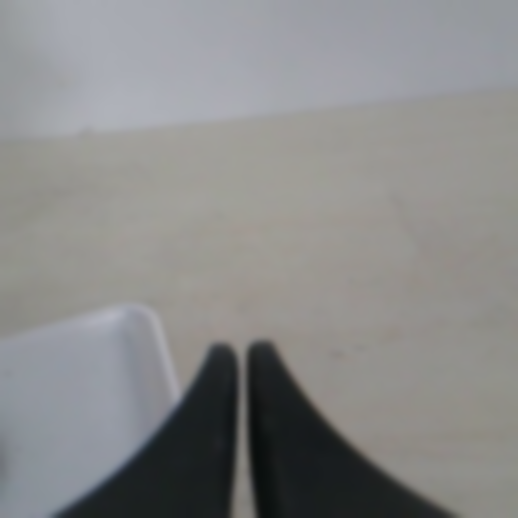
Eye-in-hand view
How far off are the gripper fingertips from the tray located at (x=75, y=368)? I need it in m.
About 0.27 metres

